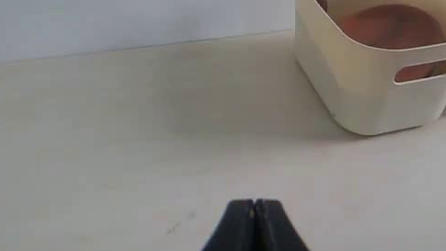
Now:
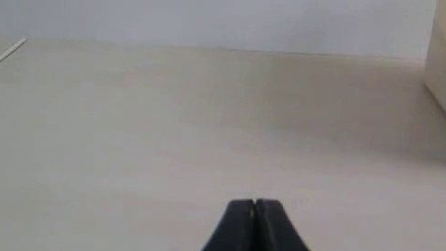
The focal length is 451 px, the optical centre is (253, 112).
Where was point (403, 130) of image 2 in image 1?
[282, 112]
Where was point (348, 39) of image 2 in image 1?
[228, 22]
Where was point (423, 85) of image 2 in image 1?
[295, 60]
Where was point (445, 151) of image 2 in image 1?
[315, 127]
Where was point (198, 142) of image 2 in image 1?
[113, 165]
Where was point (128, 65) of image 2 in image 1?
[24, 89]
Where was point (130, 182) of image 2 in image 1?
[63, 221]
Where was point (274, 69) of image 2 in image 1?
[167, 65]
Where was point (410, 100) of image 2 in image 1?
[286, 79]
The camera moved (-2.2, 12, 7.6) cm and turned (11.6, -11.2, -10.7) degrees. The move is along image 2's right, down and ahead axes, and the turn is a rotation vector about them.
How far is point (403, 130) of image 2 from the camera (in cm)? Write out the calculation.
Match in image 1: (282, 112)
Lens distortion: small
Corrected for the turn = (282, 112) rotated by (-11.6, 11.2, 10.7) degrees = (365, 220)
Disparity in y = 220 - 130 = 90 px
Pixels from centre = 220 - 112 = 108 px
Depth = (focal length * move down - pixels from centre * move ahead) / disparity = (451 * 12 - 108 * 7.6) / 90 = (5412 - 820.8) / 90 = 4591.2 / 90 = 51.0 cm
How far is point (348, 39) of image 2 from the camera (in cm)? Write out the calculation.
Match in image 1: (228, 22)
Lens distortion: small
Corrected for the turn = (228, 22) rotated by (-11.6, 11.2, 10.7) degrees = (325, 119)
Disparity in y = 119 - 39 = 80 px
Pixels from centre = 119 - 112 = 7 px
Depth = (focal length * move down - pixels from centre * move ahead) / disparity = (451 * 12 - 7 * 7.6) / 80 = (5412 - 53.2) / 80 = 5358.8 / 80 = 67.0 cm
